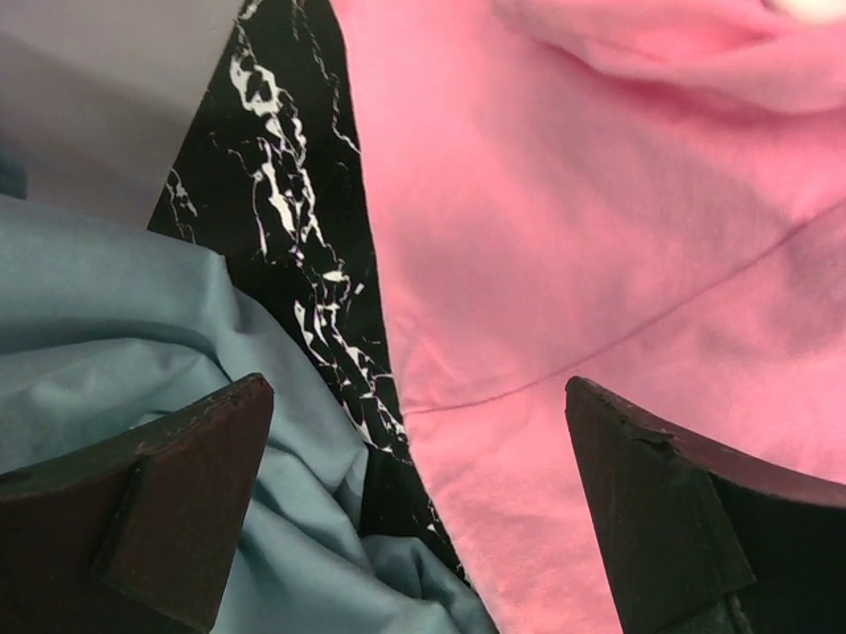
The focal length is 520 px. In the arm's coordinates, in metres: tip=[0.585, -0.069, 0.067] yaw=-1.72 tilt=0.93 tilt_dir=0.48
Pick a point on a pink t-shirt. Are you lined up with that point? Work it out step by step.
Pink t-shirt: pixel (606, 178)
Going straight down, the gripper lands at: (490, 363)
Error right in the picture ~ 0.036 m
Error up in the picture ~ 0.061 m
Picture right, in the arm's axes = (cos(yaw), sin(yaw)) = (cos(-1.72), sin(-1.72)) = (-0.149, -0.989)
Picture up, in the arm's axes = (-sin(yaw), cos(yaw)) = (0.989, -0.149)
Move = error right * picture right + error up * picture up = 0.036 * (-0.149, -0.989) + 0.061 * (0.989, -0.149) = (0.055, -0.045) m
New position = tip + move = (0.585, -0.069) + (0.055, -0.045) = (0.640, -0.114) m
Distance to move = sqrt(0.055**2 + (-0.045)**2) = 0.071 m
Lined up (within 0.02 m)? 0.071 >= 0.02, so no
